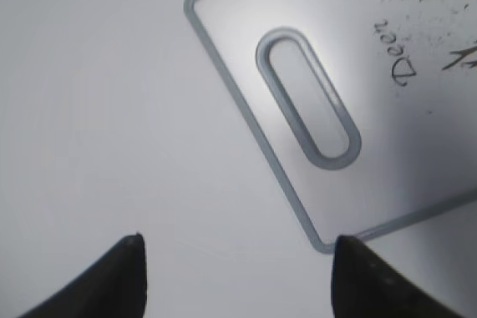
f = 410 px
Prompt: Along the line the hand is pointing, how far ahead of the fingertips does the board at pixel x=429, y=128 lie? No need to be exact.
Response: 6 inches

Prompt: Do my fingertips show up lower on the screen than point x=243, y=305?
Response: No

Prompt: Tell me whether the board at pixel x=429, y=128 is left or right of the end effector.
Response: Right

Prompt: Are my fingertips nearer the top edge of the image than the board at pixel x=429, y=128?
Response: No

